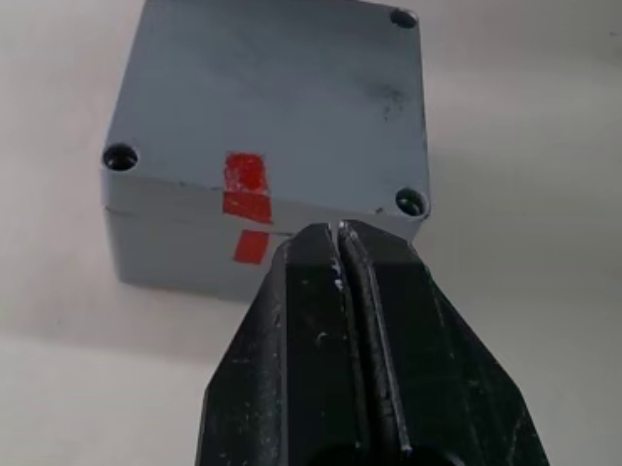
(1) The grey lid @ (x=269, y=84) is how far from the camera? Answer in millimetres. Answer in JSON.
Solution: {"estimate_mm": 164}
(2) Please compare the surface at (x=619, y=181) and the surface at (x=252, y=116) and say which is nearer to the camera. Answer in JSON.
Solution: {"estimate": "surface at (x=252, y=116)"}
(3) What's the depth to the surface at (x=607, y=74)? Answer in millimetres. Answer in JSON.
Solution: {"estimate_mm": 279}
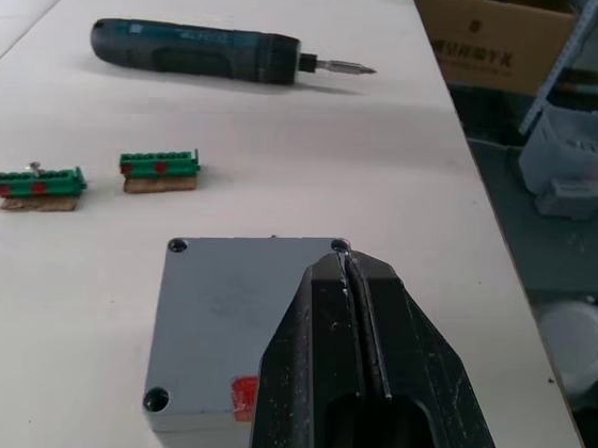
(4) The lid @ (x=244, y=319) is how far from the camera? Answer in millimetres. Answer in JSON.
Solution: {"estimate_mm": 153}
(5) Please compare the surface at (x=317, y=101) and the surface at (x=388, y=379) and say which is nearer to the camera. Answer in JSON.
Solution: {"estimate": "surface at (x=388, y=379)"}
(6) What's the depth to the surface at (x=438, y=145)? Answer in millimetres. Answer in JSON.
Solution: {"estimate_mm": 330}
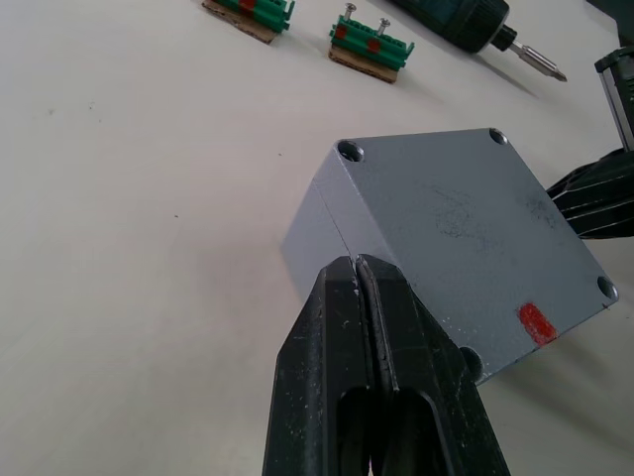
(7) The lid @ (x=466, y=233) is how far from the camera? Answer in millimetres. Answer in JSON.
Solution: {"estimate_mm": 110}
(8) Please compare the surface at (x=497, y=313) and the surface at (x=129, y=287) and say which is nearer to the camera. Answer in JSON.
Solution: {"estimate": "surface at (x=497, y=313)"}
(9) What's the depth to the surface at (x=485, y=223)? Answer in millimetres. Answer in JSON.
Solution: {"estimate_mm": 115}
